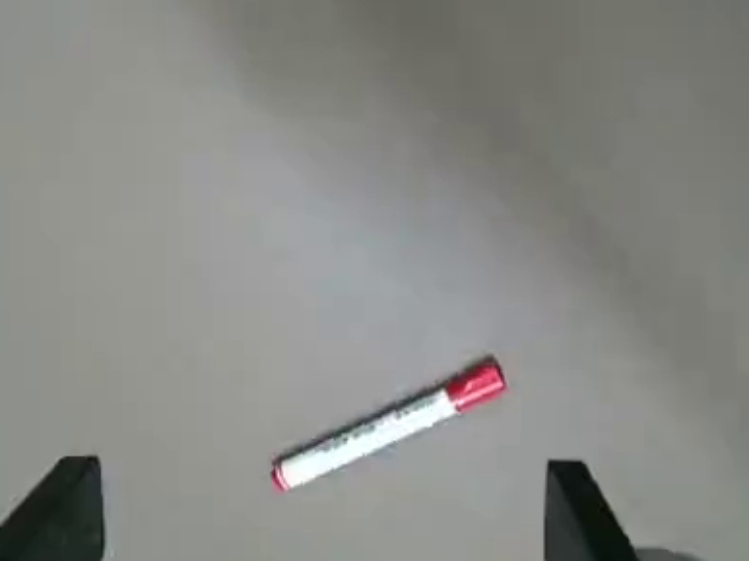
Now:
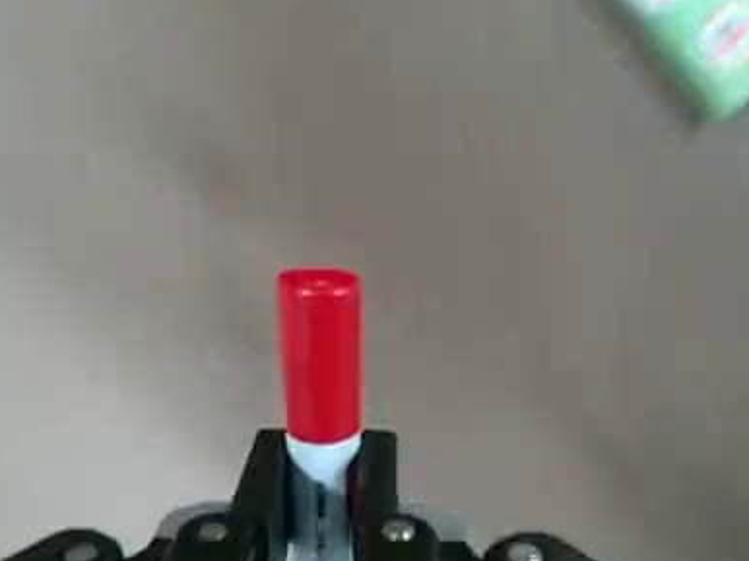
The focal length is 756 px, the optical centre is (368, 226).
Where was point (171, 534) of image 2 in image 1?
on the gripper
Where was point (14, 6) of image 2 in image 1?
out of view
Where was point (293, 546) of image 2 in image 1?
moved
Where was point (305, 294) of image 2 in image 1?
moved
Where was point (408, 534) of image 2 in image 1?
on the gripper
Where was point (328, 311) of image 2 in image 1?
moved
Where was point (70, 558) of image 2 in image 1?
on the gripper
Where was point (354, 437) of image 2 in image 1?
moved
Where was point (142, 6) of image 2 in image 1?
out of view
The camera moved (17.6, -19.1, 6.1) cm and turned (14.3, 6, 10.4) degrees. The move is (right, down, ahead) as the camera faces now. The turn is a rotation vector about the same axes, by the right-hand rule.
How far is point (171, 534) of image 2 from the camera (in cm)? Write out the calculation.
In image 1: it moves with the camera, so can't triangulate
Depth by eye ≈ 11.1 cm
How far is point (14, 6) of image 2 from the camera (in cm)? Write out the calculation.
In image 1: out of view, so can't triangulate
Depth by eye ≈ 32.5 cm
